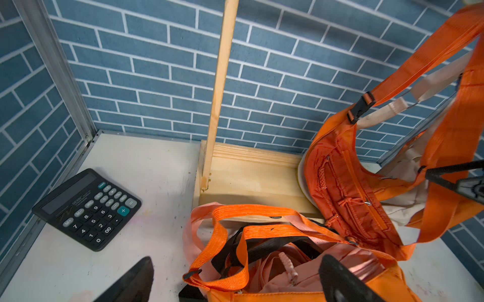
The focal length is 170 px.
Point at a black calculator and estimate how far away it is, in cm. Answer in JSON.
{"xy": [88, 209], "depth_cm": 34.5}
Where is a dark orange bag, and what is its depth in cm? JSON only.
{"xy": [348, 188], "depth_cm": 43.4}
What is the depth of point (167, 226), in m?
0.382
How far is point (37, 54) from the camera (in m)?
0.357
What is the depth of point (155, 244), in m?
0.353
